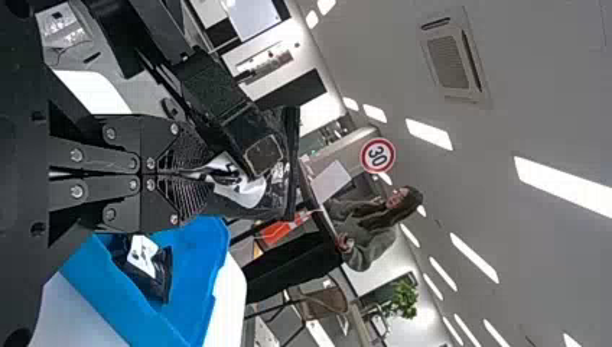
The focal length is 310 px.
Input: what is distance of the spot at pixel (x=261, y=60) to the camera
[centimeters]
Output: 687.6
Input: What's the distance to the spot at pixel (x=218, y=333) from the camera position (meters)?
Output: 0.582
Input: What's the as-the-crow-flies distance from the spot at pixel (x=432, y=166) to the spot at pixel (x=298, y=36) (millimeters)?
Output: 4161
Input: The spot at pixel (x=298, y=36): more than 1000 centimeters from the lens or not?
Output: No
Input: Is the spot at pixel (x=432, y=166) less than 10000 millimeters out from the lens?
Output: Yes
